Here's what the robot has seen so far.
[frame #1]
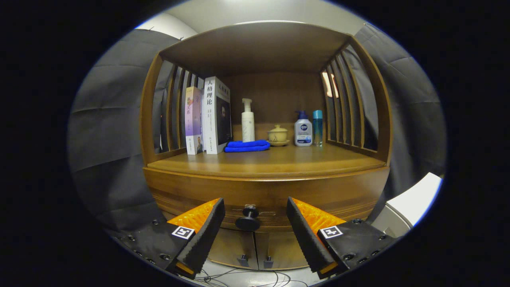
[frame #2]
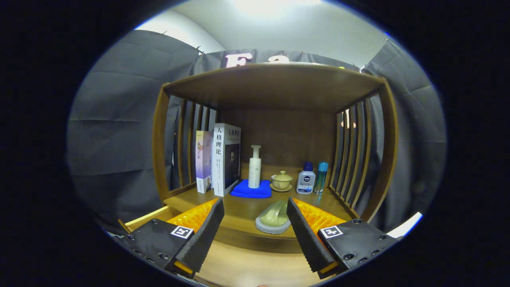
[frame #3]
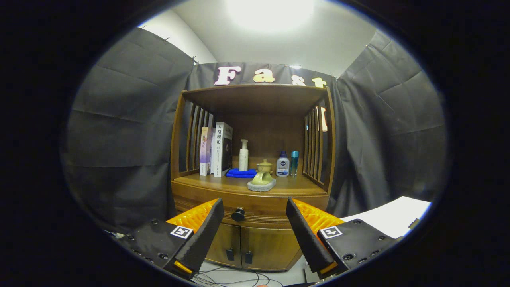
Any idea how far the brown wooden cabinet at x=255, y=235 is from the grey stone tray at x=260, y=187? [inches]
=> Approximately 8 inches
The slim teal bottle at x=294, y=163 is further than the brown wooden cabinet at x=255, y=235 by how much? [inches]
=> Approximately 10 inches
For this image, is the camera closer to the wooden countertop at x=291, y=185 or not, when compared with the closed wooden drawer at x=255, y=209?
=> Nope
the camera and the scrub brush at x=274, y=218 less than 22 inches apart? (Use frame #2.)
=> Yep
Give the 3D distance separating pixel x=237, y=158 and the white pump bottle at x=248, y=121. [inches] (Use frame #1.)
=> Approximately 7 inches
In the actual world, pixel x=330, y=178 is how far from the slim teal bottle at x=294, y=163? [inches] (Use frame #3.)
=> Approximately 11 inches
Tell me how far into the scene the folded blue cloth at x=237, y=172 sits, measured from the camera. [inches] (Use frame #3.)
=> Approximately 22 inches
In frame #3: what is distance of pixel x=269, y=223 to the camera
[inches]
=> Approximately 14 inches
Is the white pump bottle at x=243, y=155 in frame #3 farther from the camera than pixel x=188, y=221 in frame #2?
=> Yep
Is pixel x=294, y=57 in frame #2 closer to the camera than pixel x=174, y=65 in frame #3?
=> Nope
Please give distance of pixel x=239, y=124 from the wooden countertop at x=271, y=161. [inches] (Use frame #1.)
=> Approximately 13 inches
